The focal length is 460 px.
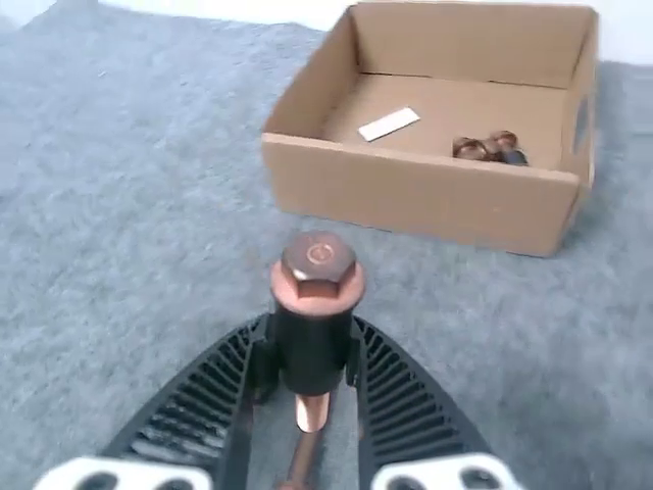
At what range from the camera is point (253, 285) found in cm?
30.0

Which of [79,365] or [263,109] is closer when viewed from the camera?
[79,365]

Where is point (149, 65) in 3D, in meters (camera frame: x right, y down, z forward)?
(-0.203, -0.195, 0.501)

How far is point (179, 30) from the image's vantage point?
546mm

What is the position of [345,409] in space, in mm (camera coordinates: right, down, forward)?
(5, 87, 244)

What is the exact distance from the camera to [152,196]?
1.199 ft

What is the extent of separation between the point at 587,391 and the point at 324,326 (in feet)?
0.614

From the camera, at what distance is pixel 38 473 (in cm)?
24.3

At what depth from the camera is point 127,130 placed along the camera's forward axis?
42.9cm

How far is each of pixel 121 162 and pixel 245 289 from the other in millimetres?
188

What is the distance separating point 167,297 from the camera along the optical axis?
0.303 meters

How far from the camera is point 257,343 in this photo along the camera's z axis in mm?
115

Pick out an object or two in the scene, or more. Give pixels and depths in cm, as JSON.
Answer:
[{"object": "sleeved bolt", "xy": [314, 291], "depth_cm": 10.8}]

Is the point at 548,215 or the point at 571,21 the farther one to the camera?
the point at 571,21

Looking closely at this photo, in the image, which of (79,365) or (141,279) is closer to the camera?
(79,365)

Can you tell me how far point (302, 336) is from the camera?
0.113m

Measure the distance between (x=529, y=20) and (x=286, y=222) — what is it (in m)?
0.242

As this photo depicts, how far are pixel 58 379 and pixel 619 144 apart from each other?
0.409 meters
